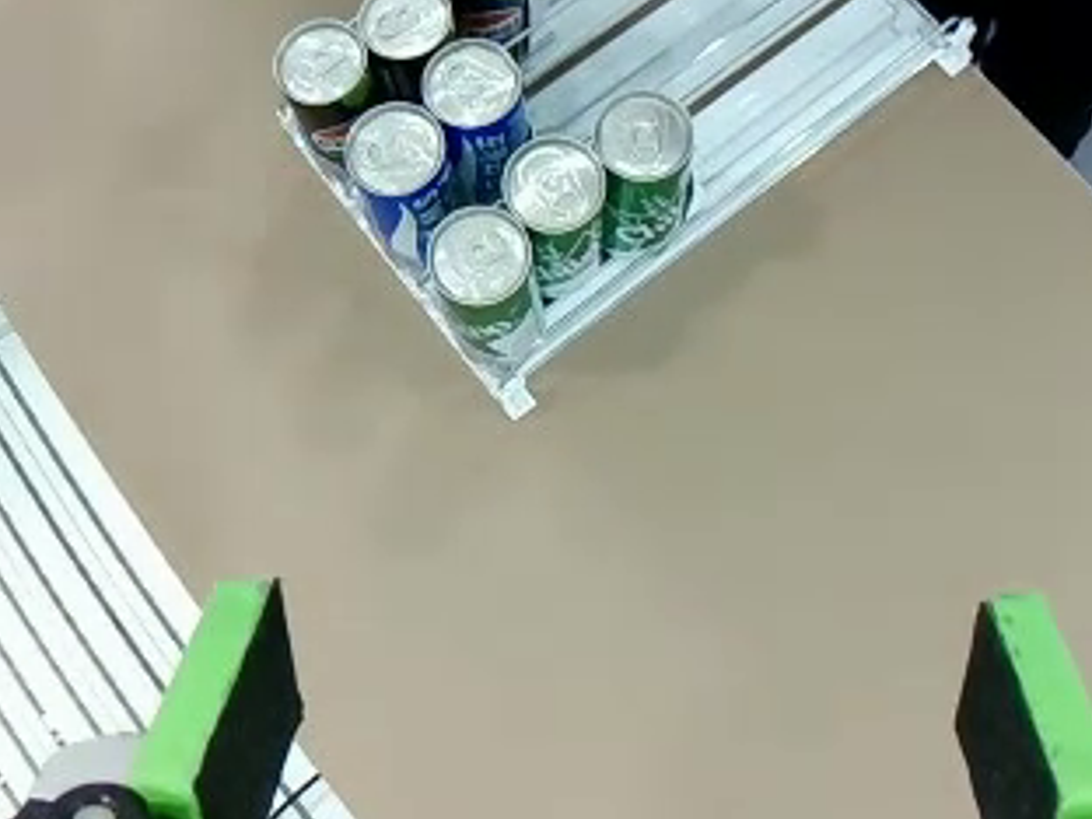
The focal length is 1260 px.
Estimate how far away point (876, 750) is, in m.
0.67
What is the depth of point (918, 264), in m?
0.76
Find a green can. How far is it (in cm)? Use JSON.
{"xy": [481, 253], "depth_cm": 61.7}
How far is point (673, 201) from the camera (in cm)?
67.4
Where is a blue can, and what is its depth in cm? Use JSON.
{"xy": [393, 148], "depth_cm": 63.3}
